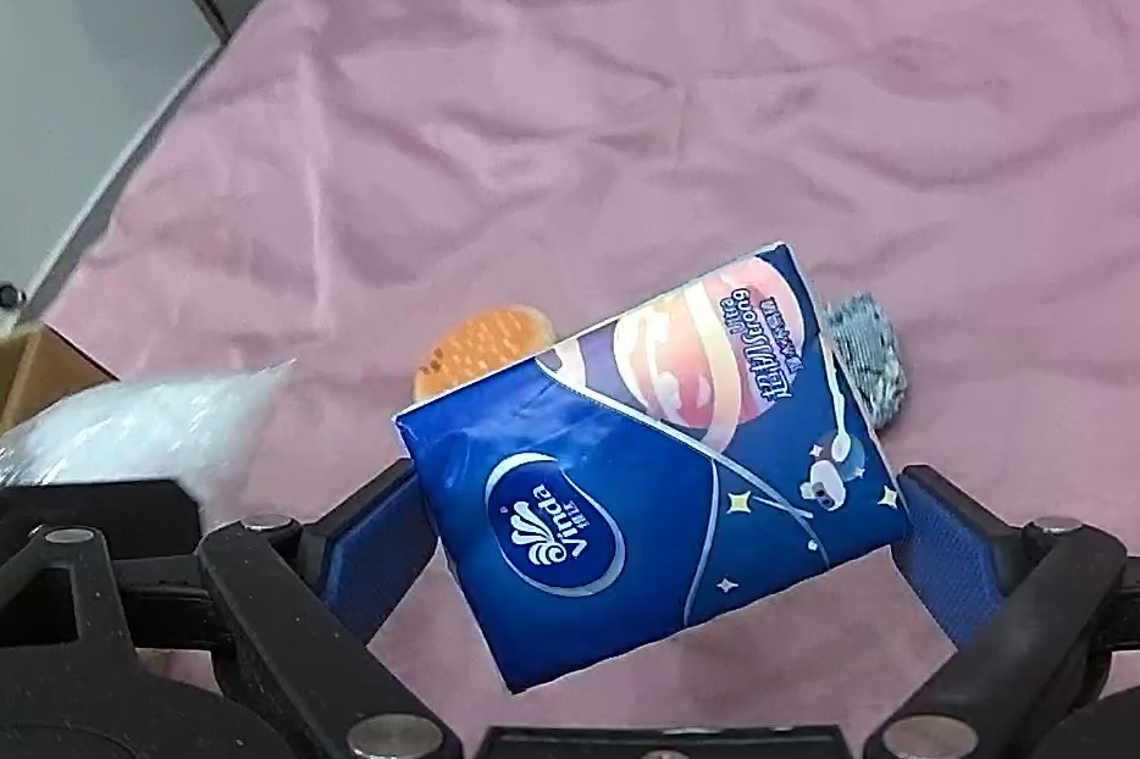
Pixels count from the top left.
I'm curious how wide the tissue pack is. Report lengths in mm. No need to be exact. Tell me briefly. Somewhere near 46 mm.
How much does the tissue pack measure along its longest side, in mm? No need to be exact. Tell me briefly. 64 mm.
